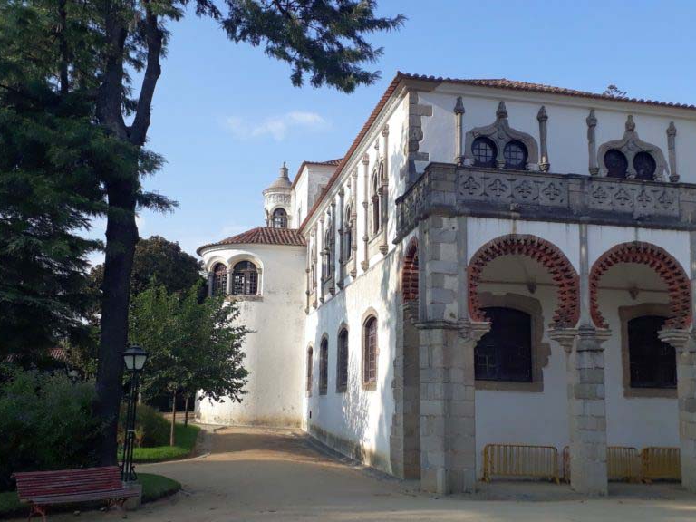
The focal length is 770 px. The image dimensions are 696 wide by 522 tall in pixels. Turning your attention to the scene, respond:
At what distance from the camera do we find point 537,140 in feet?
59.3

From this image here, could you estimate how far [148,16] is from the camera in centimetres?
1549

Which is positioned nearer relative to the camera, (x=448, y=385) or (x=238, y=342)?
(x=448, y=385)

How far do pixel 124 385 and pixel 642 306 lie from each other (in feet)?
45.9

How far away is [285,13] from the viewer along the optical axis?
1648cm

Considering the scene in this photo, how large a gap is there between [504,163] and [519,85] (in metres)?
2.53

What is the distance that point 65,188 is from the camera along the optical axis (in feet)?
45.1

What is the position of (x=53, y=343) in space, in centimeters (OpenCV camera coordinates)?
(-595, 168, 1570)

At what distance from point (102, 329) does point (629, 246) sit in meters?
10.2

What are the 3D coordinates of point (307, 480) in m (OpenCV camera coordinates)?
(-0.82, 4.49, 15.69)

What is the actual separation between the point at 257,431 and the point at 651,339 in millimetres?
14820

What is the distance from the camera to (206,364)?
71.7ft

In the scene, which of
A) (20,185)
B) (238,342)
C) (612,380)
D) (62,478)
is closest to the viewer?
(62,478)

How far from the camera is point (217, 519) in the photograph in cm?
1115

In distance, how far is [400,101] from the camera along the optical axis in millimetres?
17940

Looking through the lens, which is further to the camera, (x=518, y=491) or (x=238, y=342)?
(x=238, y=342)

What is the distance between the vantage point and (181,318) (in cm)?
2207

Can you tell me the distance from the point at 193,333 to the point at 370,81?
9431 mm

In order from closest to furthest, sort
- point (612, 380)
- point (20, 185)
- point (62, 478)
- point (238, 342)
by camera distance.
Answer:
point (62, 478), point (20, 185), point (612, 380), point (238, 342)

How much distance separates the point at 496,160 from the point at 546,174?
2.99 meters

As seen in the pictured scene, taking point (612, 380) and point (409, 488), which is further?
point (612, 380)

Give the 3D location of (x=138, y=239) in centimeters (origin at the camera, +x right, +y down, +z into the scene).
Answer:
(-413, -42, 1523)

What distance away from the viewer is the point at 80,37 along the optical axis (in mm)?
14965
